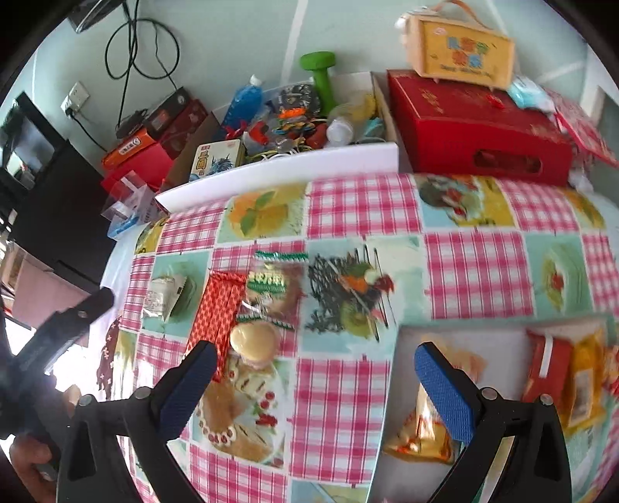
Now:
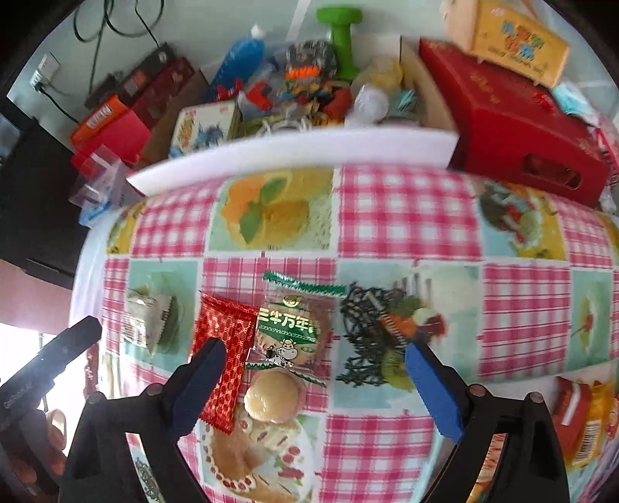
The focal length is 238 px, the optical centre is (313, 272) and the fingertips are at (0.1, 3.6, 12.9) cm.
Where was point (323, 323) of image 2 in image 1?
[294, 283]
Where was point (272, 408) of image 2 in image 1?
[251, 341]
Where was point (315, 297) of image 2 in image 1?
[289, 266]
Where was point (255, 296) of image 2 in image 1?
[248, 271]
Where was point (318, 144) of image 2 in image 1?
[296, 165]
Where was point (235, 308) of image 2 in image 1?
[233, 278]
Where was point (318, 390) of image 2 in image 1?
[290, 337]
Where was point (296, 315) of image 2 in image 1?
[273, 273]
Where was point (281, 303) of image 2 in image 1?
[263, 267]
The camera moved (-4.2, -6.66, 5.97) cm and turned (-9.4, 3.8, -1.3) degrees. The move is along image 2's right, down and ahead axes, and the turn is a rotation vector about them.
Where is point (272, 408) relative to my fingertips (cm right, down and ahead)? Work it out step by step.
Match in image 1: (251, 341)
Lens distortion: too large to triangulate
Estimated depth ≈ 14.0 cm
Right of the camera ≈ -2.8 cm
Down from the camera ≈ 9.2 cm
From the fingertips = (right, down, depth) − fingertips = (-2.8, 9.2, 14.0) − (0.1, 3.6, 12.9) = (-2.9, 5.6, 1.1) cm
Is that point where the fingertips would close? no
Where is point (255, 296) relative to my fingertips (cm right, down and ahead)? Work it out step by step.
Match in image 1: (248, 271)
Lens distortion: small
Without the rotation = (248, 271) rotated by (9.4, -3.8, 1.3) degrees = (230, 229)
Shift in y = 229 − 296 = -67 px
Pixels from centre = 229 − 272 = -43 px
Depth = (focal length × move down − pixels from centre × move ahead) ÷ shift = (238 × (-6.66) − (-43) × 5.97) ÷ (-67) = (-1585.08 − (-256.71)) ÷ (-67) = -1328.37 ÷ (-67) = 19.8 cm
Right of the camera ≈ -5.0 cm
Down from the camera ≈ 2.1 cm
From the fingertips = (right, down, depth) − fingertips = (-5.0, 2.1, 19.8) − (0.1, 3.6, 12.9) = (-5.1, -1.5, 6.9) cm
Is that point where the fingertips would close? no
